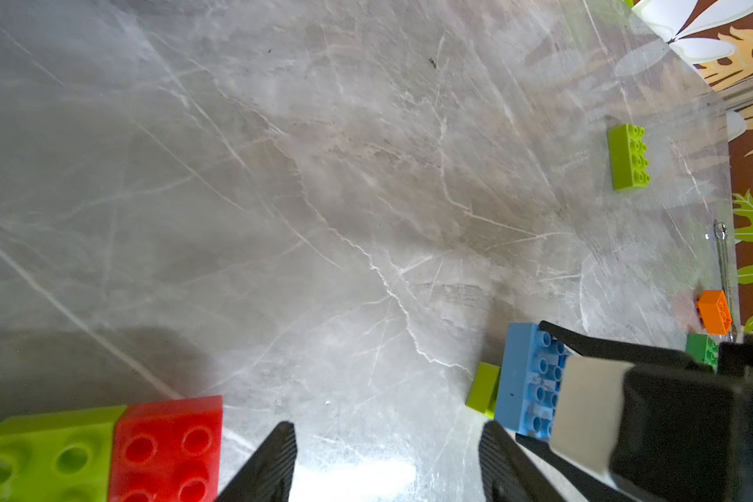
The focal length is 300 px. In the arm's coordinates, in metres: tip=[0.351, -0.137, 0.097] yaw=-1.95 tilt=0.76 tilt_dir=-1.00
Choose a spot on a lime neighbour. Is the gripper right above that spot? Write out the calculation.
Lime neighbour: at (40, 473)
Where the gripper would land: (313, 383)
Gap right in the picture ~ -0.093 m
Gap up in the picture ~ -0.008 m
Picture right, in the arm's axes = (cos(yaw), sin(yaw)) = (cos(-1.95), sin(-1.95)) = (-0.370, -0.929)
Picture up, in the arm's axes = (-sin(yaw), cos(yaw)) = (0.929, -0.370)
Move = gap right * picture right + gap up * picture up = -0.093 * (-0.370, -0.929) + (-0.008) * (0.929, -0.370) = (0.027, 0.089) m
Goal = tip + move = (0.351, -0.137) + (0.027, 0.089) = (0.378, -0.048) m
Distance to move = sqrt(0.027**2 + 0.089**2) = 0.093 m
Lined up (within 0.02 m)? 0.093 >= 0.02, so no
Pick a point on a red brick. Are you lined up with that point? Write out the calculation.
Red brick: at (166, 464)
Where the gripper would land: (313, 383)
Gap right in the picture ~ -0.061 m
Gap up in the picture ~ -0.011 m
Picture right, in the arm's axes = (cos(yaw), sin(yaw)) = (cos(-1.95), sin(-1.95)) = (-0.370, -0.929)
Picture up, in the arm's axes = (-sin(yaw), cos(yaw)) = (0.929, -0.370)
Move = gap right * picture right + gap up * picture up = -0.061 * (-0.370, -0.929) + (-0.011) * (0.929, -0.370) = (0.012, 0.061) m
Goal = tip + move = (0.351, -0.137) + (0.012, 0.061) = (0.363, -0.076) m
Distance to move = sqrt(0.012**2 + 0.061**2) = 0.062 m
Lined up (within 0.02 m)? 0.062 >= 0.02, so no
